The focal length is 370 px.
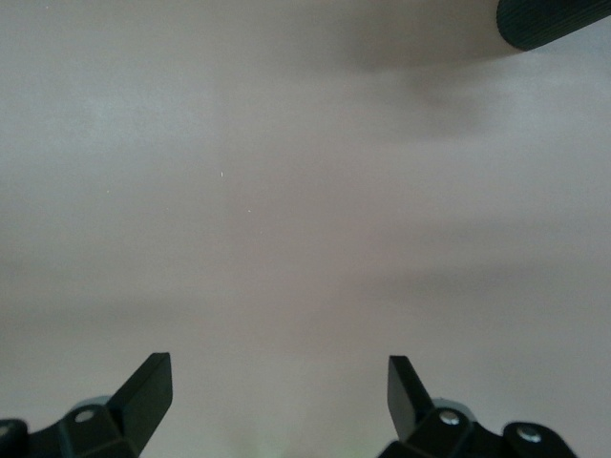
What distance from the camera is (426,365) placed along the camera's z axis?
2.014ft

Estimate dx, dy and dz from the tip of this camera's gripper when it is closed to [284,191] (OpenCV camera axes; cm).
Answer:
(-2.5, -11.8, 38.7)

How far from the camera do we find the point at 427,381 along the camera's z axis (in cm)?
62.0

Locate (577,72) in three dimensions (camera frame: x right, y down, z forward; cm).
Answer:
(38.5, -22.7, 52.3)

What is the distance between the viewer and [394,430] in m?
0.64

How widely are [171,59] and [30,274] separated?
1.298 ft

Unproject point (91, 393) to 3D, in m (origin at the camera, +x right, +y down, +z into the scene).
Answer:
(-0.364, 0.274, 0.614)

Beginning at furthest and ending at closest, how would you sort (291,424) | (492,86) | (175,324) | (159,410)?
(291,424)
(175,324)
(492,86)
(159,410)

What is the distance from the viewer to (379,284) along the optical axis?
58.3 centimetres

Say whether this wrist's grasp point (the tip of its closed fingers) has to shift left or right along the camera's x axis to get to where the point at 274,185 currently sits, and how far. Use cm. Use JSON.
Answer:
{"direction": "left", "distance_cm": 3.9}

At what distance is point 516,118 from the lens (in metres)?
0.54

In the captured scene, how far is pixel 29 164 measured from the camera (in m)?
0.54

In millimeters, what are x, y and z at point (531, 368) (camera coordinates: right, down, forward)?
(378, 234, 619)

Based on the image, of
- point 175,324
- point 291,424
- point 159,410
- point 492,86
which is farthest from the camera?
point 291,424

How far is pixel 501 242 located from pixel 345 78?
34.6 centimetres

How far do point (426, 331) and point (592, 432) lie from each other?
364 millimetres

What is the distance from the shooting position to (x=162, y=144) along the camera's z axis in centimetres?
53.4

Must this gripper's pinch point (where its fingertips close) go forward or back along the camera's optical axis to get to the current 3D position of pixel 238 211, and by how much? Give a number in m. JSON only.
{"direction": "forward", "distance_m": 0.392}

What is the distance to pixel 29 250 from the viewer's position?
1.846ft

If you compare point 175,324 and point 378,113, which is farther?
point 175,324

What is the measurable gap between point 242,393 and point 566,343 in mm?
547

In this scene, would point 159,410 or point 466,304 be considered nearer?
point 159,410

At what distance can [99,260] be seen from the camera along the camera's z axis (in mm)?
568

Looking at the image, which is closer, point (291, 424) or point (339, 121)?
point (339, 121)

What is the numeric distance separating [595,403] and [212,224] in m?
0.71

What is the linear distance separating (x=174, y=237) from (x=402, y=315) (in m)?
0.38

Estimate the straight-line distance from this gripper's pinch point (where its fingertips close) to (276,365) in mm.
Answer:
476
